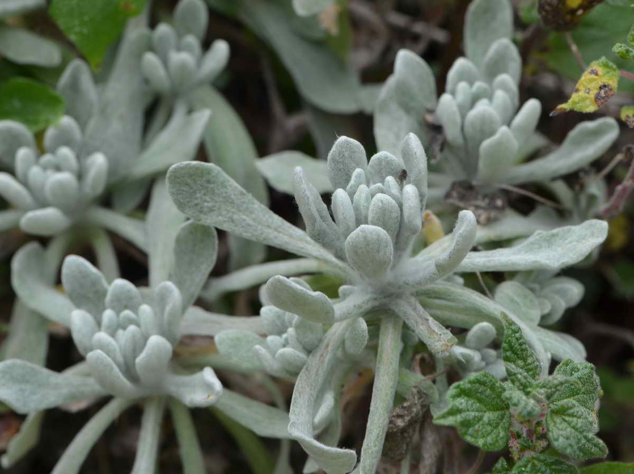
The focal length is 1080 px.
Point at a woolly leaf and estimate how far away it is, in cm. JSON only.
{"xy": [478, 411], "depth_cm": 22.6}
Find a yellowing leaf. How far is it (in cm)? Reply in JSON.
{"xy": [592, 88], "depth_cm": 25.2}
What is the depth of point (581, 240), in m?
0.245
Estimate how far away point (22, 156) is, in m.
0.294
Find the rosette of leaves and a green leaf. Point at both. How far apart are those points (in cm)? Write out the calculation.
Rosette of leaves: pixel (529, 407), depth ≈ 22.0 cm
Green leaf: pixel (519, 357), depth ≈ 23.0 cm
Gap in the image plane ≈ 0.9 cm
Depth gap = 23.0 − 22.0 = 1.0 cm
Total distance = √(gap in the image plane² + depth gap²) = √(0.9² + 1.0²) = 1.3 cm
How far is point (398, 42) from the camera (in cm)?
37.7
